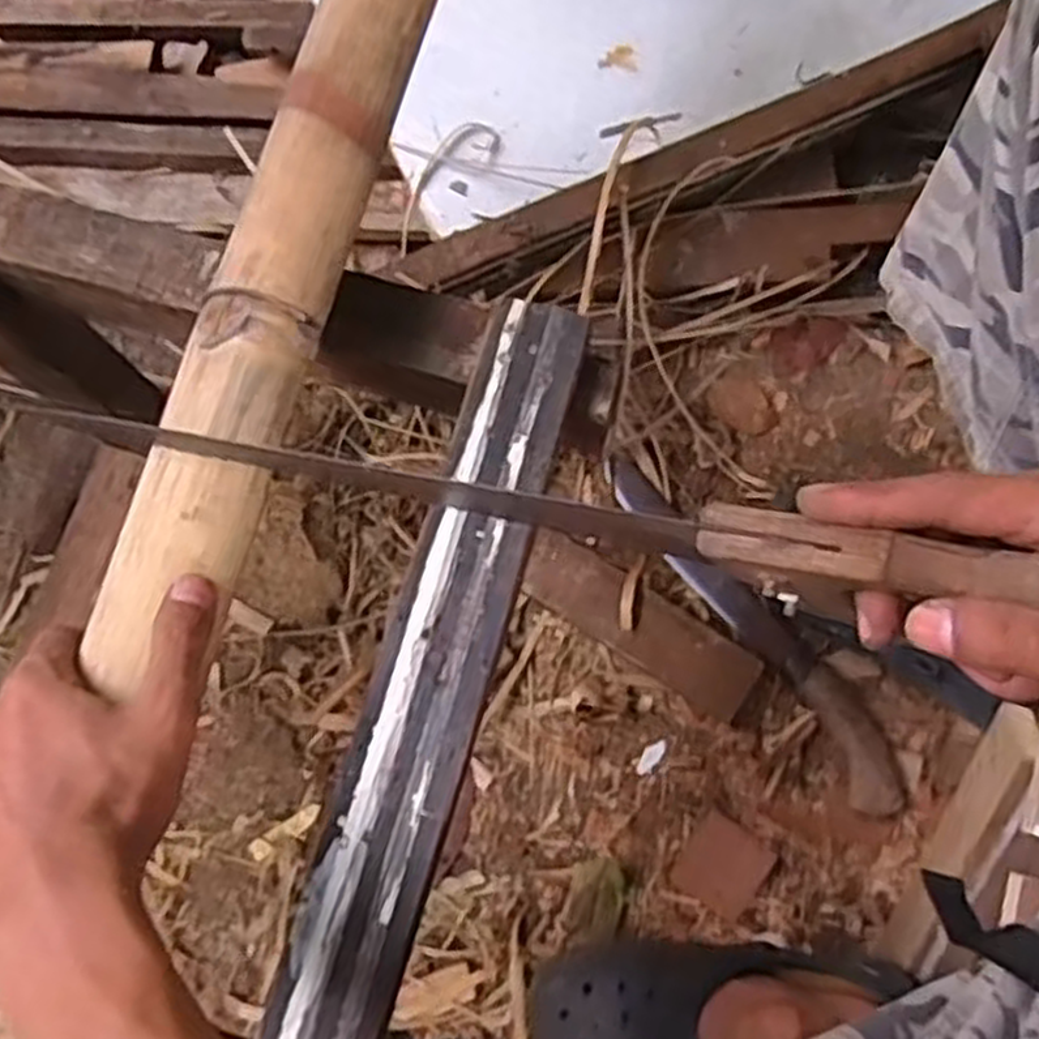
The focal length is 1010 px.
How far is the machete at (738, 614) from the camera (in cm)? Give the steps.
Edge pixels: (618, 453), (897, 813)
True size ≈ 36.3 cm
Size in the image = √((897 - 618)² + (813 - 453)²) = 455 px
Distance from the camera = focal length · true size / size in the image = 1010 · 36.3 / 455 = 80.6 cm
